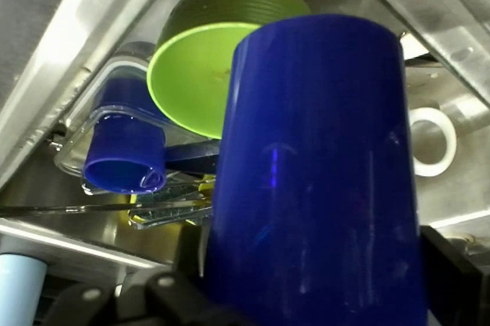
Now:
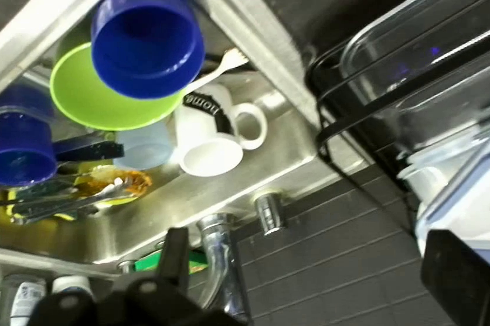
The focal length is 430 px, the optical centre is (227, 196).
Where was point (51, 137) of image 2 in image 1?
[164, 142]
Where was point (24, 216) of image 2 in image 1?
[144, 220]
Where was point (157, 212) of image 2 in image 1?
hidden
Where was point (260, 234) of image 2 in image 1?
hidden
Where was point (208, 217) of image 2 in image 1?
hidden
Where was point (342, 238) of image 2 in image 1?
out of view
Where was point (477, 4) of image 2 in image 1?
out of view
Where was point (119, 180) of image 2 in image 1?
hidden
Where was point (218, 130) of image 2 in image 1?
hidden
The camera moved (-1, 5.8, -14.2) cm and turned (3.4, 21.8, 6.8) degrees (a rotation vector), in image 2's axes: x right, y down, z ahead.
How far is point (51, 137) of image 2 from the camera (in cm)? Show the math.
Same point in image 1: (164, 142)
Lens distortion: small
Without the rotation = (164, 142) rotated by (-3.4, -21.8, -6.8) degrees = (-27, 182)
Parallax in x = -27 − 51 = -78 px
Pixels from centre = -27 − 227 = -254 px
Depth = (focal length × move right − pixels from centre × move ahead) / parallax = (430 × (-1) − (-254) × (-14.2)) / (-78) = (-430 − 3606.8) / (-78) = -4036.8 / (-78) = 51.8 cm
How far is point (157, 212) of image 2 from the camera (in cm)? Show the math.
Same point in image 1: hidden, so can't triangulate
Estimated depth ≈ 71.8 cm
